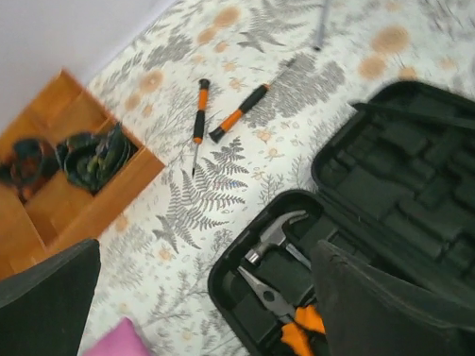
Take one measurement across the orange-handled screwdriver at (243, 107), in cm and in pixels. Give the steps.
Physical size ≈ 14.6 cm
Edge pixels: (212, 139), (293, 58)
Apparent size = √((293 - 212)² + (139 - 58)²) = 115 px
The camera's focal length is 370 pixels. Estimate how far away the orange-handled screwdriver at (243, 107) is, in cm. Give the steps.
Depth = focal length · physical size / apparent size = 370 · 14.6 / 115 = 47.0 cm
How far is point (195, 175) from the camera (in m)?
0.454
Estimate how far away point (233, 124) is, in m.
0.457
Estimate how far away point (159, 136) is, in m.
0.504
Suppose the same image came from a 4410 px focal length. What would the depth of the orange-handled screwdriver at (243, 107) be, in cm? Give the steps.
Depth = focal length · physical size / apparent size = 4410 · 14.6 / 115 = 559.9 cm
